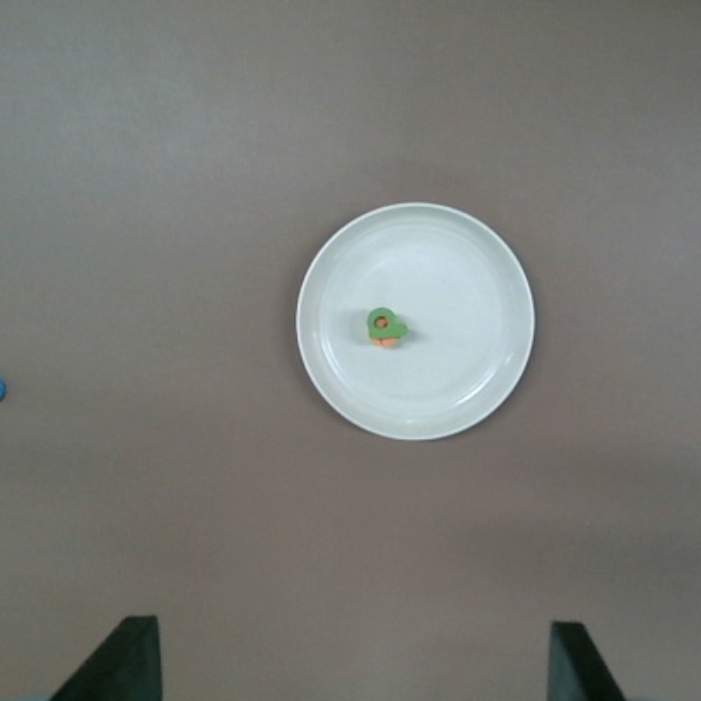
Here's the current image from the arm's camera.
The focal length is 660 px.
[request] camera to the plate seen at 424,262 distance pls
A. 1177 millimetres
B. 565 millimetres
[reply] B
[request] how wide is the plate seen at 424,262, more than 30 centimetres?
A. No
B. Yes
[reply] A
